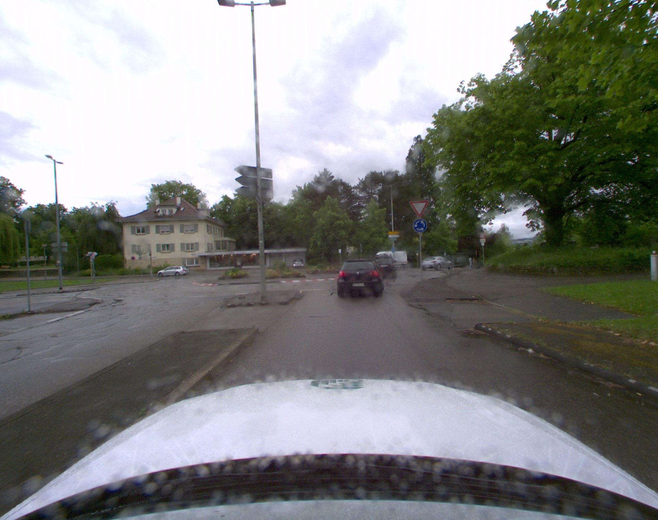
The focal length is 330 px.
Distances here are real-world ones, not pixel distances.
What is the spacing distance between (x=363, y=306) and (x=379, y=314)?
1478 millimetres

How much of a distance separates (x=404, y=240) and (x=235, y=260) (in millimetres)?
29595

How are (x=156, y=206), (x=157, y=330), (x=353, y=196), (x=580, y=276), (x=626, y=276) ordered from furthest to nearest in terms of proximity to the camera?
(x=353, y=196), (x=156, y=206), (x=580, y=276), (x=626, y=276), (x=157, y=330)

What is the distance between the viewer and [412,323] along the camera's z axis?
738 cm

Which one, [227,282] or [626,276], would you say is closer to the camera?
[626,276]

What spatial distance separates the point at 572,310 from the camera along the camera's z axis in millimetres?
8003

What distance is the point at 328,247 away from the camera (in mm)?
49790

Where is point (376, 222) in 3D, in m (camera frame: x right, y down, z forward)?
(7.65, -5.95, 52.39)

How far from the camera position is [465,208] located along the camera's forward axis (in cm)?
2382

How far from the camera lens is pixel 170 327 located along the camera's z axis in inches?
314

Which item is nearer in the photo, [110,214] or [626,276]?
[626,276]

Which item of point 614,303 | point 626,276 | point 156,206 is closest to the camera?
point 614,303

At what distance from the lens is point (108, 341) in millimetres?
6630

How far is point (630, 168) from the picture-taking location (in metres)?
19.2

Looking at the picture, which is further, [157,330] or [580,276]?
[580,276]

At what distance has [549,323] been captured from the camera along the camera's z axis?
21.3 feet

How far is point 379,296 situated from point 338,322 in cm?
476

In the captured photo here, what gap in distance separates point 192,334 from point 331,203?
44.6 meters

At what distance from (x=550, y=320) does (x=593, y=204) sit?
21734 millimetres

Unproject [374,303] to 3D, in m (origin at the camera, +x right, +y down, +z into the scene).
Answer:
(1.44, 1.37, 10.40)

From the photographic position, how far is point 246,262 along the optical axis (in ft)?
188

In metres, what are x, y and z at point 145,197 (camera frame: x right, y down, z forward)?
(-40.17, -13.40, 71.27)

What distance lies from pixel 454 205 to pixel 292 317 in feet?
55.0
